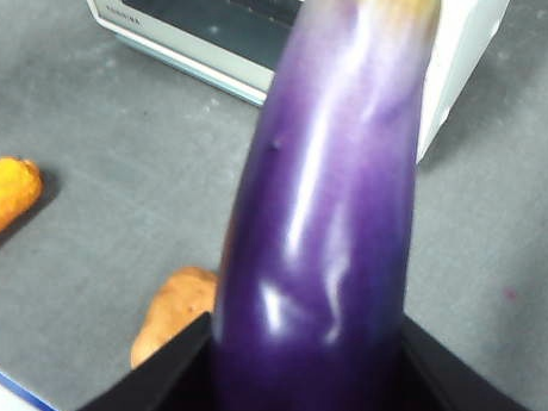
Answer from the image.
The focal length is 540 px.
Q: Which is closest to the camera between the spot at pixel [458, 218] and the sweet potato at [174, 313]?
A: the sweet potato at [174, 313]
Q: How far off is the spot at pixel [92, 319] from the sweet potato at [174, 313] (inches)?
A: The distance is about 3.6 in.
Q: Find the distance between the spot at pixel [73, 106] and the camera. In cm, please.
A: About 54.5 cm.
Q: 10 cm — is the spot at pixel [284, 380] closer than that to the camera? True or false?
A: True
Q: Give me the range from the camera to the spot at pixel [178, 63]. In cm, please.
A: Somewhere near 55.0 cm.
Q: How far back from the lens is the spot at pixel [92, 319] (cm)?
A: The camera is 43.8 cm from the spot at pixel [92, 319].
